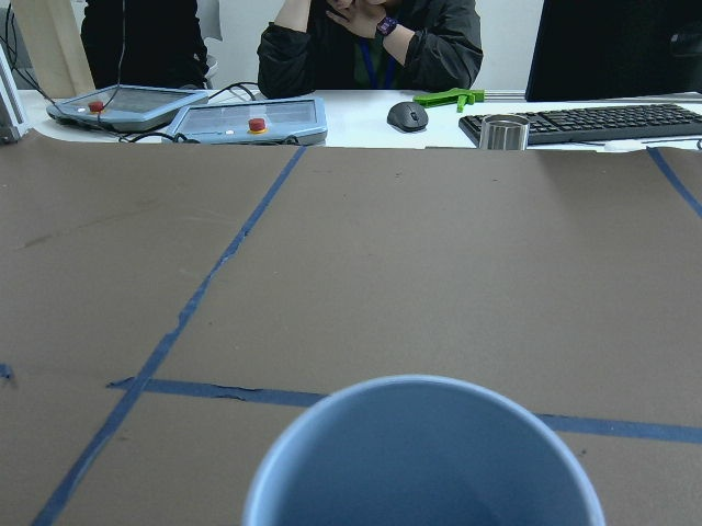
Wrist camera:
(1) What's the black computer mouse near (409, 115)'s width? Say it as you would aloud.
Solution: Three inches
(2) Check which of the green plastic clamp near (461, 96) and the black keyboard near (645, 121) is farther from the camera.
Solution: The green plastic clamp
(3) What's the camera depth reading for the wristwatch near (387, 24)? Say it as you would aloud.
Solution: Forty-seven inches
